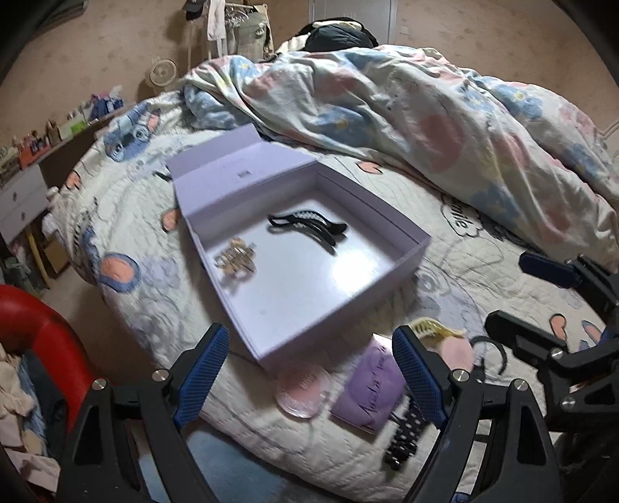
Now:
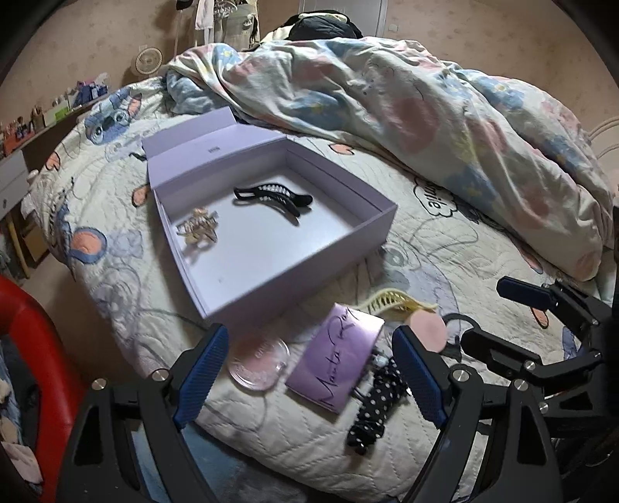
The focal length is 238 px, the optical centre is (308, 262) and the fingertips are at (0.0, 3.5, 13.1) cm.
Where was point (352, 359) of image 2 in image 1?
[391, 387]
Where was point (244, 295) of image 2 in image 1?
[295, 337]
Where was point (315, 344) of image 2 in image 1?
[357, 374]
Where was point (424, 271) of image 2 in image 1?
[453, 294]
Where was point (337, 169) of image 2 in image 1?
[371, 196]
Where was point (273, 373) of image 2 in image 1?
[318, 402]
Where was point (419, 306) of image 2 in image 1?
[450, 333]
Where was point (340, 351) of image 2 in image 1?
[380, 381]
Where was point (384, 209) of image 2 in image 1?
[420, 241]
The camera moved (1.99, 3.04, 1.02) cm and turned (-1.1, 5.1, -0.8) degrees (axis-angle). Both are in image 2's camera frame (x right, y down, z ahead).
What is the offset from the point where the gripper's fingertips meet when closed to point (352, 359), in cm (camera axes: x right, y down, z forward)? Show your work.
Match in image 1: (391, 387)
Lens distortion: too large to triangulate
Depth ≈ 18.0 cm
Right of the camera ≈ 3.6 cm
Down from the camera ≈ 7.9 cm
From the fingertips = (right, down, depth) - fingertips = (3.6, 7.9, 18.0) - (0.0, 3.5, 13.1) = (3.6, 4.4, 4.9) cm
Is that point where the fingertips would close? no
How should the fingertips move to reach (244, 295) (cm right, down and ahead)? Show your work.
Match in image 1: (295, 337)
Lens distortion: small
With the camera's turn undone = (295, 337) rotated by (1.1, -5.1, 0.8) degrees = (273, 332)
Parallax in y = 332 - 295 = 37 px
Pixels from centre = 332 - 262 = 70 px
Depth = (focal length × move down - pixels from centre × move ahead) / parallax = (238 × 3.04 - 70 × 1.02) / 37 = (723.52 - 71.4) / 37 = 652.12 / 37 = 17.6 cm
Right of the camera ≈ -4.9 cm
Down from the camera ≈ 2.6 cm
From the fingertips = (right, down, depth) - fingertips = (-4.9, 2.6, 17.6) - (0.0, 3.5, 13.1) = (-4.9, -0.9, 4.5) cm
Is that point where the fingertips would close? no
